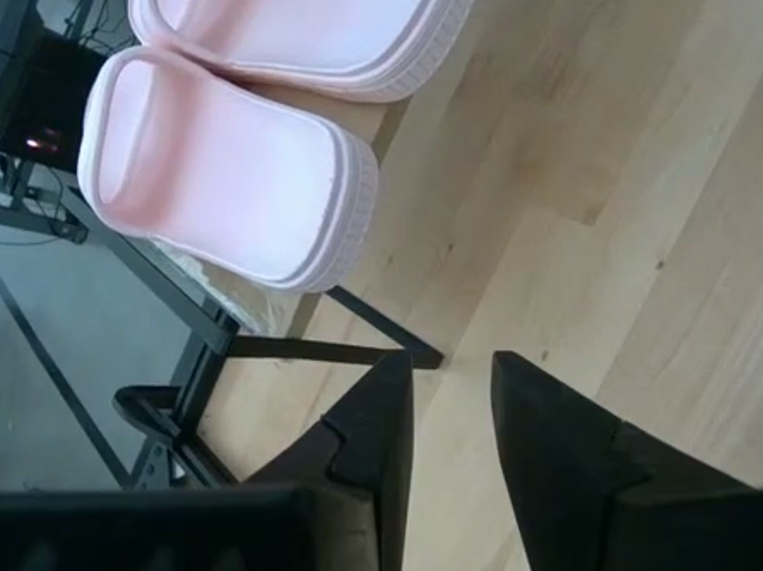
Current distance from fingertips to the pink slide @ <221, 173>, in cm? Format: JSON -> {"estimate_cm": 20}
